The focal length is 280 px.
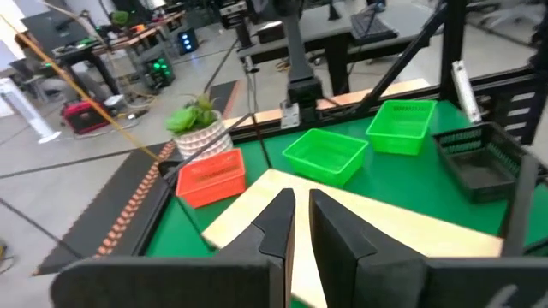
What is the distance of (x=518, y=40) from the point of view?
3.04m

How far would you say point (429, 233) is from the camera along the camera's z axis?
1.297ft

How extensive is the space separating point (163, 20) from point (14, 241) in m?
4.11

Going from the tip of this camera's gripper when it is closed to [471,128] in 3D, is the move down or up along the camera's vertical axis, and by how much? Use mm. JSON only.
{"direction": "up", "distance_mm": 75}

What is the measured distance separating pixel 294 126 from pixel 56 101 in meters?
5.03

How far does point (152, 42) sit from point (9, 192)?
10.797 ft

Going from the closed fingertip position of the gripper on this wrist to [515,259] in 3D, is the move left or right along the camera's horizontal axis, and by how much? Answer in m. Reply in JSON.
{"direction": "right", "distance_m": 0.021}

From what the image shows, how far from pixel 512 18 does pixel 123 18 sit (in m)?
5.67

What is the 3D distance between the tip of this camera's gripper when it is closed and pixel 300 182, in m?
0.44

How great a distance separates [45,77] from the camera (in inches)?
161.43

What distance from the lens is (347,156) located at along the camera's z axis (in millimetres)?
640

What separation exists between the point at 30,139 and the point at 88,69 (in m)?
1.47

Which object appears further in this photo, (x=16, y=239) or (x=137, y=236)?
(x=16, y=239)

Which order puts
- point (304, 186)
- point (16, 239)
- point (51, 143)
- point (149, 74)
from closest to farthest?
point (304, 186) < point (16, 239) < point (51, 143) < point (149, 74)

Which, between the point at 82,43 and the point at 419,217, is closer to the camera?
the point at 419,217

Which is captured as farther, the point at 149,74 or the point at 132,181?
the point at 149,74

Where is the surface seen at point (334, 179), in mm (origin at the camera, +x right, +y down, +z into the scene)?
(115, 44, 548)

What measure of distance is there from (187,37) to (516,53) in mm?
5054

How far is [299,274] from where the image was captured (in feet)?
1.30

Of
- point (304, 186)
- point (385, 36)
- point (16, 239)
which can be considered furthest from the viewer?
point (16, 239)

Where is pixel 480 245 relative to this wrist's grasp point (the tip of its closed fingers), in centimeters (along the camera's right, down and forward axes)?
(26.2, 9.9, 25.4)

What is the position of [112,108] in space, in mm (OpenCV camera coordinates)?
(-2548, -762, 4288)

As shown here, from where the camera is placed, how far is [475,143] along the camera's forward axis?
554 millimetres

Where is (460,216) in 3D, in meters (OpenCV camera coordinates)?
(0.305, 0.099, 0.454)

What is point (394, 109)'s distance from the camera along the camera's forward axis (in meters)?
0.70

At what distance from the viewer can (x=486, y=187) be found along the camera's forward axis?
0.44 meters

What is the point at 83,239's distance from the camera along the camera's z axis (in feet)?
6.75
